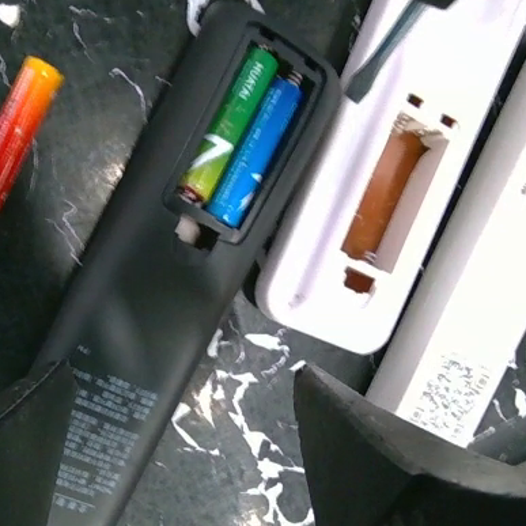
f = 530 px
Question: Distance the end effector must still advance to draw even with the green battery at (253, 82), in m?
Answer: In the gripper's forward direction, the gap from the tips to the green battery at (253, 82) measures 0.059 m.

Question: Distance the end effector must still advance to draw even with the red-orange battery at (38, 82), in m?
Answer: In the gripper's forward direction, the gap from the tips to the red-orange battery at (38, 82) measures 0.054 m.

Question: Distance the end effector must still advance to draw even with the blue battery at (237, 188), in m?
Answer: In the gripper's forward direction, the gap from the tips to the blue battery at (237, 188) measures 0.041 m.

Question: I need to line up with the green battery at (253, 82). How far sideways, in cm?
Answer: Centering the tool tip on the green battery at (253, 82) calls for a sideways translation of 2.0 cm to the right.

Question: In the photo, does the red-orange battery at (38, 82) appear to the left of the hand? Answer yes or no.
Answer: Yes.

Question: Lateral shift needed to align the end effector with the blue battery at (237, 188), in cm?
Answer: Laterally, the blue battery at (237, 188) lies away from the gripper tips by 1.6 cm to the right.

